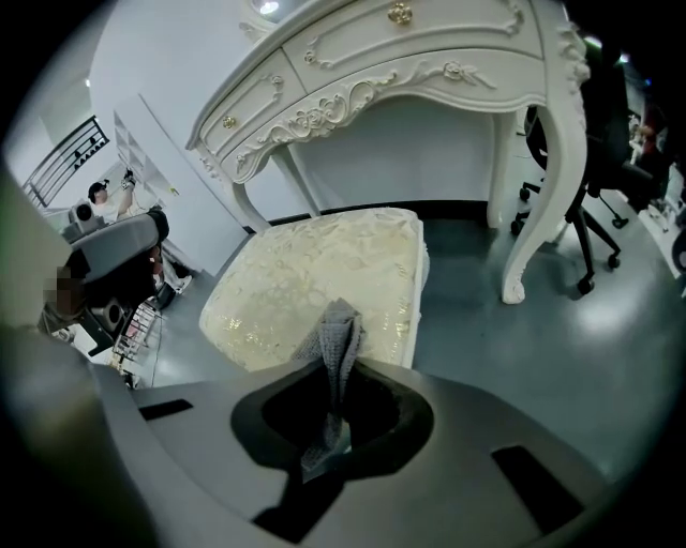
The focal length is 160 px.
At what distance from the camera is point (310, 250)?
0.199 meters

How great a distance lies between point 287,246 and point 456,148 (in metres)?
0.720

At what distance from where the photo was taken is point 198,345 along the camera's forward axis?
920 millimetres

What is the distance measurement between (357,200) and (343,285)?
0.817 metres

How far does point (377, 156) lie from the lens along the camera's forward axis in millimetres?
603

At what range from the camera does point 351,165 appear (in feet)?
2.232

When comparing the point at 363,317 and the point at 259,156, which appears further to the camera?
the point at 259,156

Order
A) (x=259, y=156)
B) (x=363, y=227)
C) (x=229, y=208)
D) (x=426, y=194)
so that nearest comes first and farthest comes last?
(x=363, y=227)
(x=259, y=156)
(x=426, y=194)
(x=229, y=208)

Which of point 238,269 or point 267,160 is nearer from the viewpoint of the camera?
point 238,269

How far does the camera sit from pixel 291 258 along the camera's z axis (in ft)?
0.676

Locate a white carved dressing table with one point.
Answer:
[429,52]

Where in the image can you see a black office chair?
(615, 161)

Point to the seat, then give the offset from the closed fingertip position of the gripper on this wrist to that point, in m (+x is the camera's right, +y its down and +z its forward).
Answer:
(323, 274), offset (-0.010, -0.055, 0.060)

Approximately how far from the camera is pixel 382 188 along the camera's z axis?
72.6 centimetres

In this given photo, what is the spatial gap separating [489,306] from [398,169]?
25.63 inches

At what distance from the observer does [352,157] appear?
64.7 cm

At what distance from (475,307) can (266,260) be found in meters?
0.609

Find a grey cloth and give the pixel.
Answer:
[343,330]

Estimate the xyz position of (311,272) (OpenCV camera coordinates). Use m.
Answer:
(-0.031, -0.004, 0.175)

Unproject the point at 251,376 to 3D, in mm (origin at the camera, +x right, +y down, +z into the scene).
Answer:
(-45, 51, 69)

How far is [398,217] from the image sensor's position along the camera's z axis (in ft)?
0.588
